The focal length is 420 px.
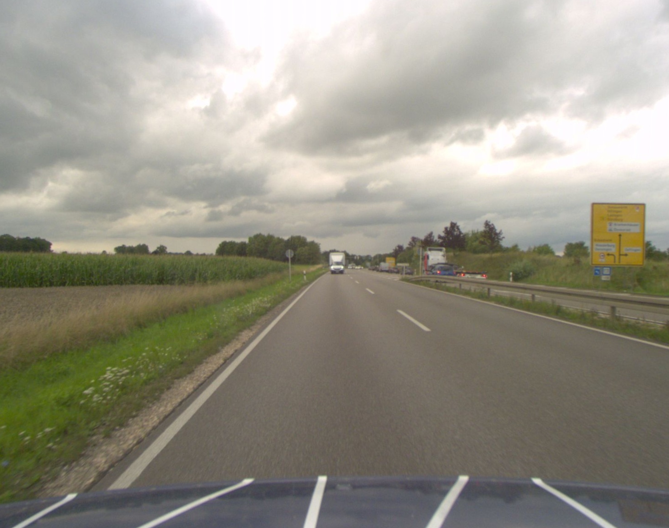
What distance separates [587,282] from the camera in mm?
34074

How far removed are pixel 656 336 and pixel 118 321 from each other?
13.0 metres

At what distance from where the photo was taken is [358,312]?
45.3 feet

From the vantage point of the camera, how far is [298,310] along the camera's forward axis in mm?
14805

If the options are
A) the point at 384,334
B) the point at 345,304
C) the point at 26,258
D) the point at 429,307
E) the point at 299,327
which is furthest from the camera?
the point at 26,258

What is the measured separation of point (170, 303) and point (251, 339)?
562 cm

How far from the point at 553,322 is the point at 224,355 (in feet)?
28.4

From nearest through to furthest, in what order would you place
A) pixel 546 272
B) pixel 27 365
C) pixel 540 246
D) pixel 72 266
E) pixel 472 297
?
pixel 27 365 < pixel 472 297 < pixel 72 266 < pixel 546 272 < pixel 540 246

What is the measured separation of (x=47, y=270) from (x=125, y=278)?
4.45 m

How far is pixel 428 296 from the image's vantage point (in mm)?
19881

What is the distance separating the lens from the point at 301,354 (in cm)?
755

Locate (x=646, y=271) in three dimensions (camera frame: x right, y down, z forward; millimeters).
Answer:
(23480, 584, 32168)

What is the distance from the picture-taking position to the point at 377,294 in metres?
21.2

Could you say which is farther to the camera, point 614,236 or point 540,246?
point 540,246

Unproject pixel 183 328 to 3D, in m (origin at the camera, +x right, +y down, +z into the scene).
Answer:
(-4.37, 1.88, 11.93)

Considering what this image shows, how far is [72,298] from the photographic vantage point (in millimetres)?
15551

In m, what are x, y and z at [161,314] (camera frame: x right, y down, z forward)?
(-5.43, 1.59, 12.90)

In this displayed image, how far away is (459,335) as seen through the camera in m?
9.45

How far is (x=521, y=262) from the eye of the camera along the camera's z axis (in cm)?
4301

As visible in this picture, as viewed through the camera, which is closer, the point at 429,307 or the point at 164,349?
the point at 164,349

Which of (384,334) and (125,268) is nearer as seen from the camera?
(384,334)

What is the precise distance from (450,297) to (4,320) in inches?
643

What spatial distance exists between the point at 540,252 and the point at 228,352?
184 feet
